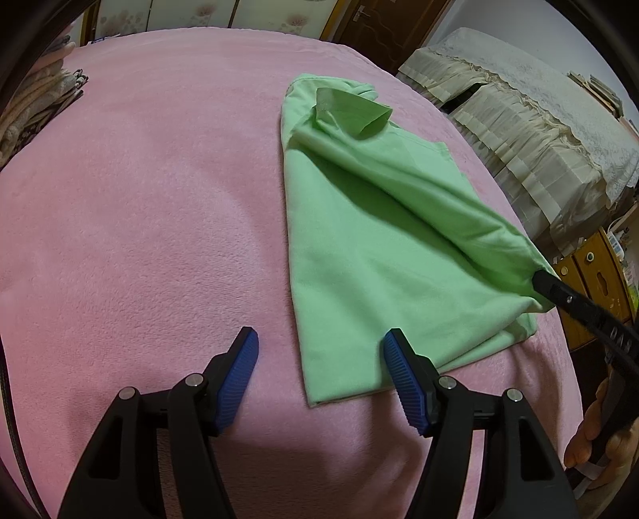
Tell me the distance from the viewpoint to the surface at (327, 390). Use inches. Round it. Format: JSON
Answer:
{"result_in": 4}
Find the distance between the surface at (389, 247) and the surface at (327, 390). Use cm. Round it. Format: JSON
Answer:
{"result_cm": 10}
